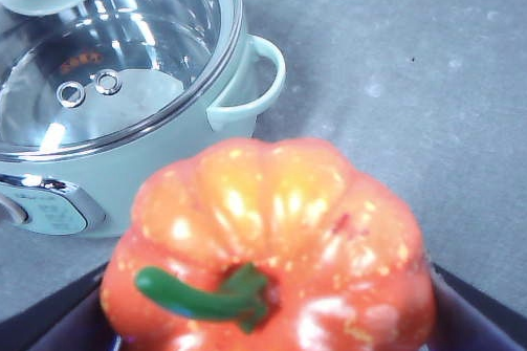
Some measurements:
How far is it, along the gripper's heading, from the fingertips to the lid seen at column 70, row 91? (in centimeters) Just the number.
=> 16.5
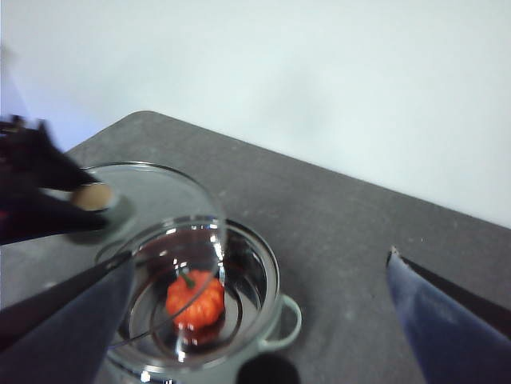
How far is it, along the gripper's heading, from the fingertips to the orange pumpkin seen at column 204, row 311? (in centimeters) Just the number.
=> 27.2
